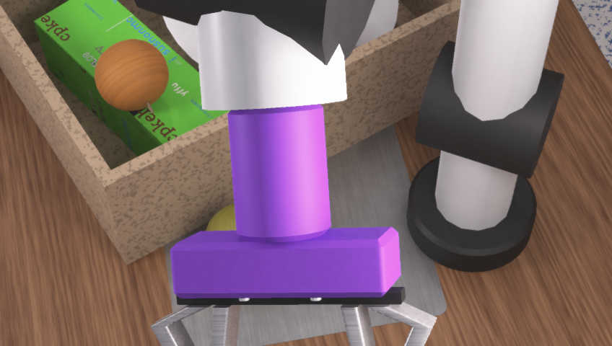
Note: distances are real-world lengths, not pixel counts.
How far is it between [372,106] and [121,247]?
263 millimetres

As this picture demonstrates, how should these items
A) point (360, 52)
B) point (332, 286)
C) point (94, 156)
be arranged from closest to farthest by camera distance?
1. point (332, 286)
2. point (94, 156)
3. point (360, 52)

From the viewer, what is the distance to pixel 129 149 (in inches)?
40.87

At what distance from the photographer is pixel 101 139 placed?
104.6 centimetres

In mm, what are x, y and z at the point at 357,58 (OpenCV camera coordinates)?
(45, -99, 945)

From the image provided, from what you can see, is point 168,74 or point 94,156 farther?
point 168,74

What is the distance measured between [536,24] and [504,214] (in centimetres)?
24.6

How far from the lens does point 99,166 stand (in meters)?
0.88

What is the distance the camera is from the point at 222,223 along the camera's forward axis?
917mm

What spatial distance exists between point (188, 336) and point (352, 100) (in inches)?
19.08

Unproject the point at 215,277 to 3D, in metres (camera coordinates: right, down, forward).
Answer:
(-0.041, 0.048, 0.498)

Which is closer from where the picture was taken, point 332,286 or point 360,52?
point 332,286

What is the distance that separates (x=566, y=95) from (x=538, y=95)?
0.27 meters

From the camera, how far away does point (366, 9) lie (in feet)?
1.68

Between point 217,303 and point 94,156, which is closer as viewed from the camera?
point 217,303

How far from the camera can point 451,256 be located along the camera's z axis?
0.94 m

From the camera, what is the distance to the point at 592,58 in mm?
1099

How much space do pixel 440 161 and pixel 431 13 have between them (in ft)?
0.47

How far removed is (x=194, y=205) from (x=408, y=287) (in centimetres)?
19.9

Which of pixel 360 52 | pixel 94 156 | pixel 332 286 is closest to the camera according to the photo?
pixel 332 286

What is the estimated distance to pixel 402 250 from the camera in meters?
0.97

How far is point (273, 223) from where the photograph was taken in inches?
19.06

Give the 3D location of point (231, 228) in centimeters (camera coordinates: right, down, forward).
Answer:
(-6.2, 4.7, 91.2)
